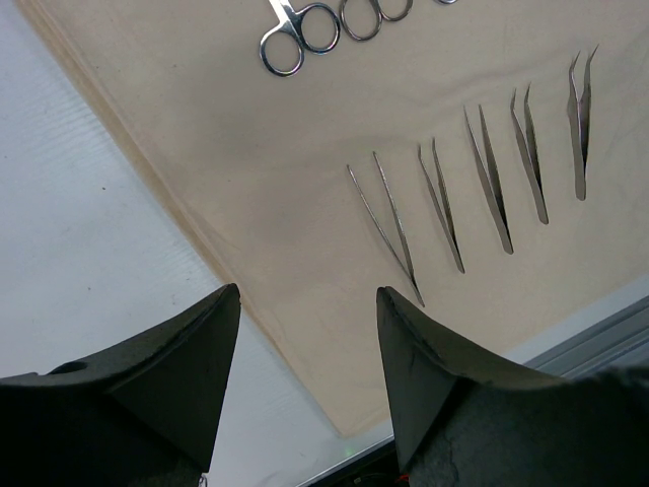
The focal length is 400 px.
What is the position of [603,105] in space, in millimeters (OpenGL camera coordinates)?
(218, 111, -305)

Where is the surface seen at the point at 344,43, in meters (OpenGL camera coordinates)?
(0.014, 0.130, -0.251)

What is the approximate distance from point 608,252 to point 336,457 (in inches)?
12.93

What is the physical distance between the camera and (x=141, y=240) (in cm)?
27.4

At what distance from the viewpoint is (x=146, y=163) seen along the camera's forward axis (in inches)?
9.99

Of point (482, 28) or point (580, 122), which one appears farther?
point (580, 122)

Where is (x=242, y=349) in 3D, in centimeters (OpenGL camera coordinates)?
(-6.5, -8.2, -32.5)

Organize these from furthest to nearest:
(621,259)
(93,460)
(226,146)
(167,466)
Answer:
(621,259) > (226,146) > (167,466) > (93,460)

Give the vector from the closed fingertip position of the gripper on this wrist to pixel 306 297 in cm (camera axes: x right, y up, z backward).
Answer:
(-0.7, -2.2, -16.7)

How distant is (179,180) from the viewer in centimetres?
26.1

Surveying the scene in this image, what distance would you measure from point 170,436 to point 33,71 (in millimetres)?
238

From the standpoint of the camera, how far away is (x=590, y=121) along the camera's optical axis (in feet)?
1.01

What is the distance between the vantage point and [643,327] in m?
0.42

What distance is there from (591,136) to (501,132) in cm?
8.2

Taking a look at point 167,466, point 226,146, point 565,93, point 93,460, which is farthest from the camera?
point 565,93

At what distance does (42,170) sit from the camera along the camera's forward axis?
0.24 meters

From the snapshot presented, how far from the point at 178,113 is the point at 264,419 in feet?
0.88

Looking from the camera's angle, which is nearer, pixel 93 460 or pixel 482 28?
pixel 93 460

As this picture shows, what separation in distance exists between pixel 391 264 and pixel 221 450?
0.763 feet

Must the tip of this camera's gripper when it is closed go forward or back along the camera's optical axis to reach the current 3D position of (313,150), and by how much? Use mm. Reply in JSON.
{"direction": "forward", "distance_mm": 124}

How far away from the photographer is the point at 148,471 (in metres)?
0.08

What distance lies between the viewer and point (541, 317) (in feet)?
1.25

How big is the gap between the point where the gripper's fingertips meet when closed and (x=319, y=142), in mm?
151

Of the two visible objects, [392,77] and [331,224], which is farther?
[331,224]

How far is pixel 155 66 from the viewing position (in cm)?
23.4

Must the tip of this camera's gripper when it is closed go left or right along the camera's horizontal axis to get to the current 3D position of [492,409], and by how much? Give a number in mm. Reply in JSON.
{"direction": "right", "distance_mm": 26}

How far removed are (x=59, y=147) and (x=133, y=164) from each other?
43 mm
